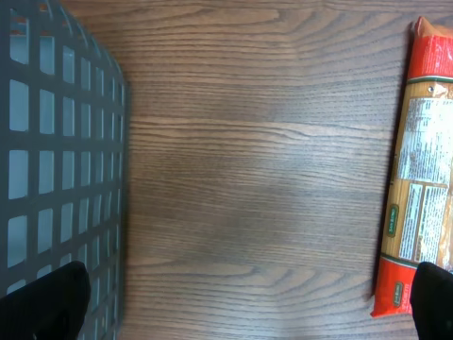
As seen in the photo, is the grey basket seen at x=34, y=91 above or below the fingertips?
In the photo, the grey basket seen at x=34, y=91 is above the fingertips.
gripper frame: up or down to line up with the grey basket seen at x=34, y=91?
It's up in the gripper's frame.
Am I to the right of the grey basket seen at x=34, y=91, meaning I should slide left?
yes
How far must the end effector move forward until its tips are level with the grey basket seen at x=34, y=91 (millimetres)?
121 mm in the pointing direction.
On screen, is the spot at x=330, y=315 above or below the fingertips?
In the frame, the spot at x=330, y=315 is below the fingertips.
